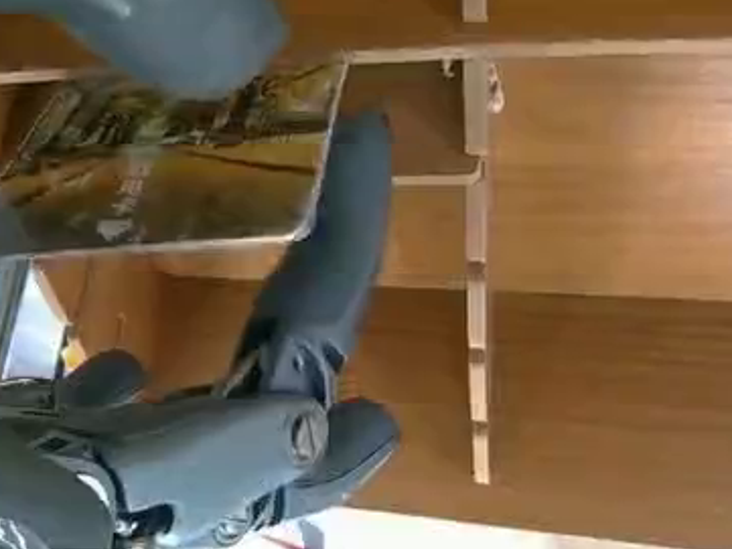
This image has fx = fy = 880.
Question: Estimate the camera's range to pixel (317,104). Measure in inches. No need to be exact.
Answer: 5

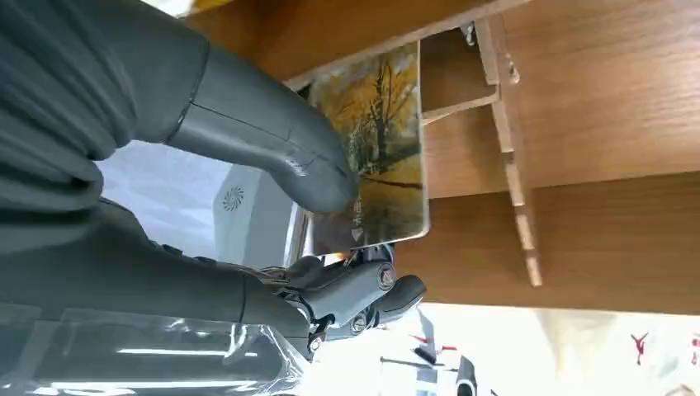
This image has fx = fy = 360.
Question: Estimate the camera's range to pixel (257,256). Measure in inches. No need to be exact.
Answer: 45

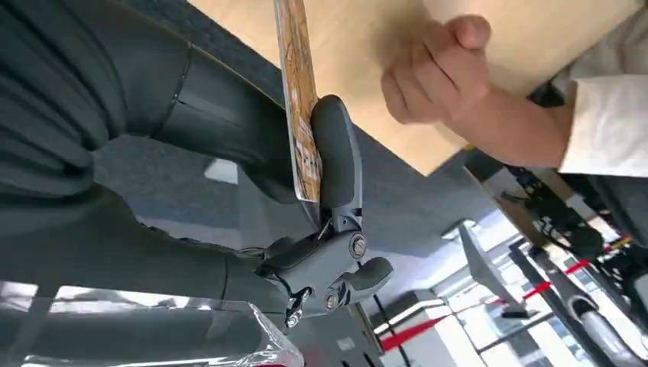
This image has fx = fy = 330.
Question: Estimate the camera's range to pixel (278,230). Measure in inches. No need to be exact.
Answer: 44

